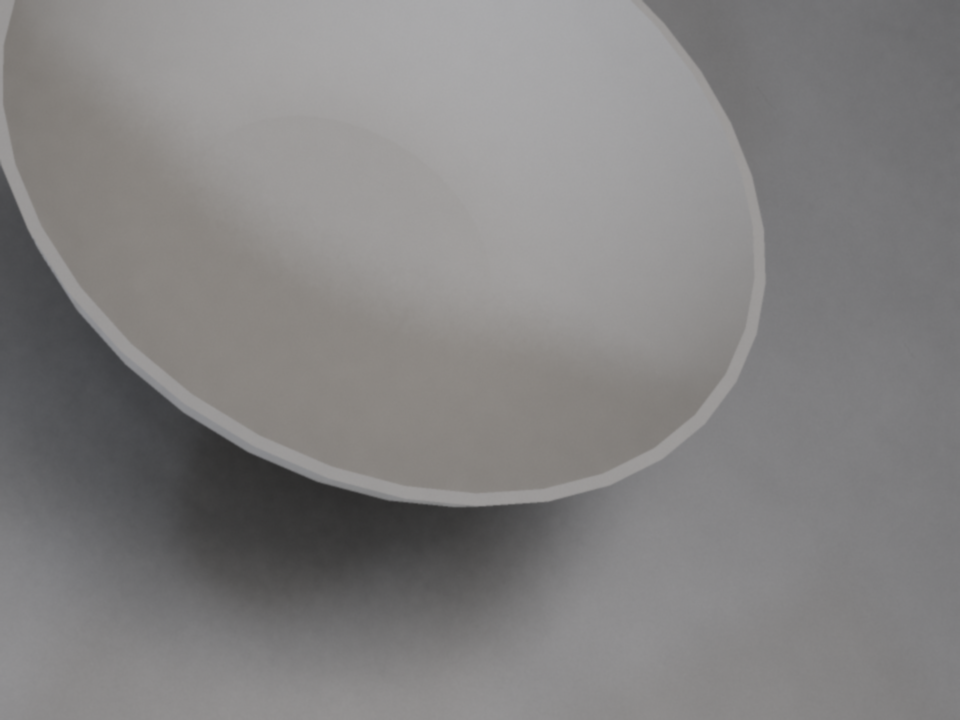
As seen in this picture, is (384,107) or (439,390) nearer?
(439,390)

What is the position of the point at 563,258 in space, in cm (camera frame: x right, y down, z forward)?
(2.1, -2.6, 54.0)

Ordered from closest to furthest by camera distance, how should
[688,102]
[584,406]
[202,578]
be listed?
[202,578] < [584,406] < [688,102]

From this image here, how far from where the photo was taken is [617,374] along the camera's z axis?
51.1 cm

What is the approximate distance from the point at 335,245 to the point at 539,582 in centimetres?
9.7

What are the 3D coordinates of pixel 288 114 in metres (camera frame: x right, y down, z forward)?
(-0.048, -0.062, 0.537)

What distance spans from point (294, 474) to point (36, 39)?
114mm

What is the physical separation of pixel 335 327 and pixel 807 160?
0.567 ft

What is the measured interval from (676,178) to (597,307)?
0.130 ft

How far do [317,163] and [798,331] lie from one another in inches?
5.47

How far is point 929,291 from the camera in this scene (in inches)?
23.67

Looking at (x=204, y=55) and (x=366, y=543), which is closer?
(x=366, y=543)

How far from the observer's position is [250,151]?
52.5cm

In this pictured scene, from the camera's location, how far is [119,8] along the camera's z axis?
0.508 m

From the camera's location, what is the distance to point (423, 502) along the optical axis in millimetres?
443

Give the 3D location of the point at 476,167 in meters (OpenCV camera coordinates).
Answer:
(-0.001, -0.050, 0.551)

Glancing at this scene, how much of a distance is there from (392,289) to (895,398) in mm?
146

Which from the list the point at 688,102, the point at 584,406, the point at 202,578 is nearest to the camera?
the point at 202,578

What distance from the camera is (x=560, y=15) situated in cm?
55.2

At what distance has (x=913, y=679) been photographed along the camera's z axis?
1.717 feet

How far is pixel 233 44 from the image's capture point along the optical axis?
534 mm

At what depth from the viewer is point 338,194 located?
52.9 centimetres
